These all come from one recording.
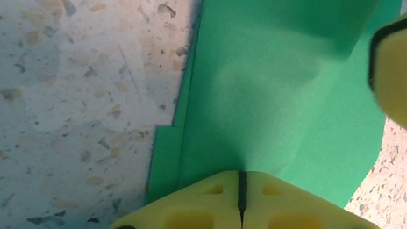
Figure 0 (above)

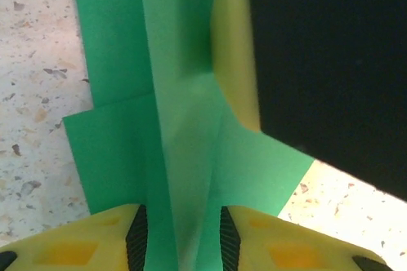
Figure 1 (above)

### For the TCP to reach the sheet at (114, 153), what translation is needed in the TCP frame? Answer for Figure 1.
left by 0.022 m; up by 0.014 m; forward by 0.014 m

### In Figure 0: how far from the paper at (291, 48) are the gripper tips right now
0.041 m

